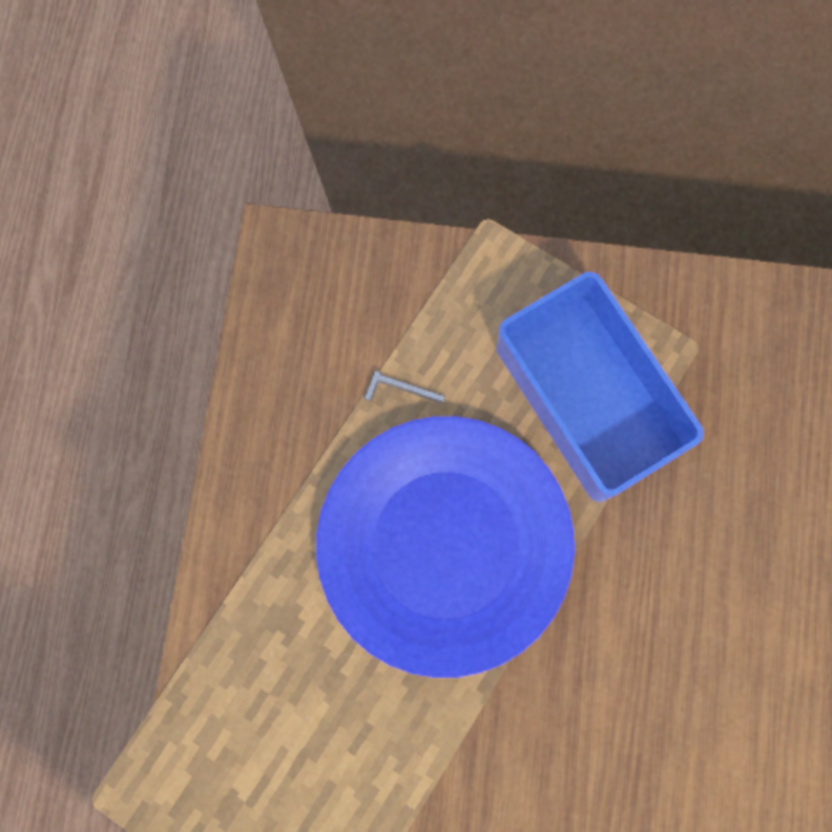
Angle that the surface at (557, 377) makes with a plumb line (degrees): 90
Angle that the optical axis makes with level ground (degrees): 79
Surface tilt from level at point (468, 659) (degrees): 24
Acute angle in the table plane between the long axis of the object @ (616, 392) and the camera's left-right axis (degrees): 59
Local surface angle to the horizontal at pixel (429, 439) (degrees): 24
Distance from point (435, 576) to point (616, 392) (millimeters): 242
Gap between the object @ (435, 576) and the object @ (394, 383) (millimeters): 24
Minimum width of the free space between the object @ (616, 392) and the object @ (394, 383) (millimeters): 65
